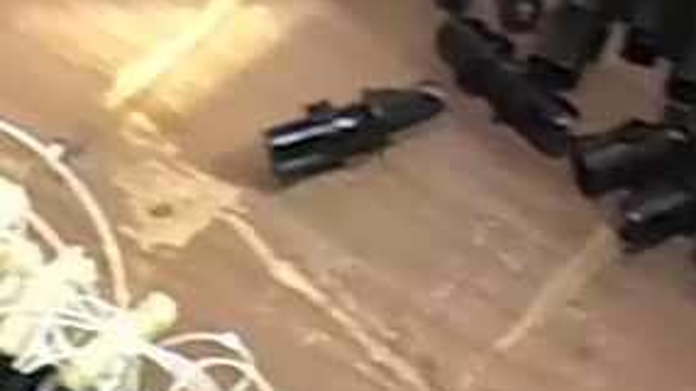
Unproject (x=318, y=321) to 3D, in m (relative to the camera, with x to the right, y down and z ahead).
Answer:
(-0.010, 0.044, 0.501)

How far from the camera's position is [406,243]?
0.514 metres

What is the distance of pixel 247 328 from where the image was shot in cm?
49.8

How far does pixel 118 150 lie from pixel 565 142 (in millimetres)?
168

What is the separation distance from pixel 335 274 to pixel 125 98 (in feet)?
0.371

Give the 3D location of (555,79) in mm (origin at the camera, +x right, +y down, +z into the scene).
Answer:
(78, -44, 528)

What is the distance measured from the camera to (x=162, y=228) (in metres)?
0.516

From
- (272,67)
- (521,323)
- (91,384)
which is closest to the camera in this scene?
(91,384)

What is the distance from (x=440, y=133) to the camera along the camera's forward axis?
1.751 ft

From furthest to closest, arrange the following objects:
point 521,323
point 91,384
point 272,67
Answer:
point 272,67 → point 521,323 → point 91,384

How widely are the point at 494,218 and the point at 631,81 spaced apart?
3.16 inches

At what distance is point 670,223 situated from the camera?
19.65 inches

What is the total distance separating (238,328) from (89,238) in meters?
0.065

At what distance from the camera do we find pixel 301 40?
0.558 metres

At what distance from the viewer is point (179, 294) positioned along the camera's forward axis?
50.6cm

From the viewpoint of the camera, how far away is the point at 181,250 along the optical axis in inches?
20.23

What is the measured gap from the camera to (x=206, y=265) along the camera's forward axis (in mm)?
512

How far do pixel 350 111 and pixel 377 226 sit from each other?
0.043 metres

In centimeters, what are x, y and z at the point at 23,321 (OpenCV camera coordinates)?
(-10.0, 3.8, 43.5)

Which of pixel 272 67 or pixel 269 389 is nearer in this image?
pixel 269 389

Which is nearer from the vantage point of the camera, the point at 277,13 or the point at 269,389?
the point at 269,389

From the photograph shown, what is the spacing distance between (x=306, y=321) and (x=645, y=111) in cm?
14.9
